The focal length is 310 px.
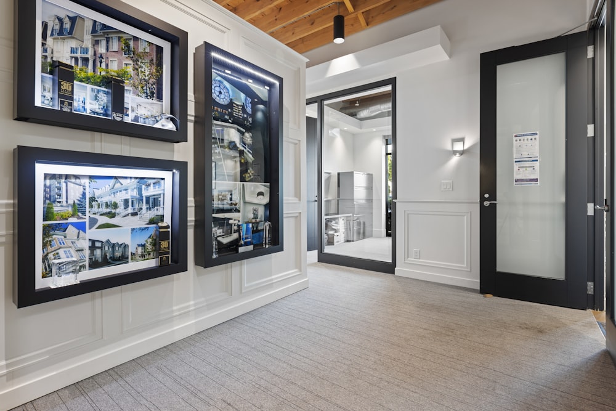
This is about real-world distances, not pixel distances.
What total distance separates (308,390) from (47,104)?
2022 millimetres

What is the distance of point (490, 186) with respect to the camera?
3287 millimetres

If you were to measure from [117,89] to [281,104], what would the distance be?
1464 mm

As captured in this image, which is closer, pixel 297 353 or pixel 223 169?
pixel 297 353

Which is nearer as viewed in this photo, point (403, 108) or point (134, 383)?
point (134, 383)

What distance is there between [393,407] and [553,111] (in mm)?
3108

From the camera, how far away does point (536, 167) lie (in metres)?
3.09

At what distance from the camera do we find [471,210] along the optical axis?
3559 millimetres

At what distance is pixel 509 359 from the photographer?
1.97 metres

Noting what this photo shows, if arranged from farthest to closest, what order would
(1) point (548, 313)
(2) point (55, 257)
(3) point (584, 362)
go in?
1. (1) point (548, 313)
2. (3) point (584, 362)
3. (2) point (55, 257)

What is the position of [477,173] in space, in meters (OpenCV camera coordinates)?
(1.92, -0.36, 3.52)

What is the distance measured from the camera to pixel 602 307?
2768 mm

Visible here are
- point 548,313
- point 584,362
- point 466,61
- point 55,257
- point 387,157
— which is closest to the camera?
point 55,257

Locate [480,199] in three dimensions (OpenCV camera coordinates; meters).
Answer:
(1.85, -0.06, 3.34)

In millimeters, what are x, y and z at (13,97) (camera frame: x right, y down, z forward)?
(-1452, -531, 1529)

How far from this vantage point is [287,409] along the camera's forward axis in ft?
4.95

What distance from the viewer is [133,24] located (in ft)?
6.41

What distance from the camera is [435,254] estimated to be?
12.5ft

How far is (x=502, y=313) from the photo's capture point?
108 inches

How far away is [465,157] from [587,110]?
1.11 metres

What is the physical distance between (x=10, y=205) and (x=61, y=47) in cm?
87

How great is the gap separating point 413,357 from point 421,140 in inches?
108

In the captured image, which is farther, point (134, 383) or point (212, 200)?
point (212, 200)
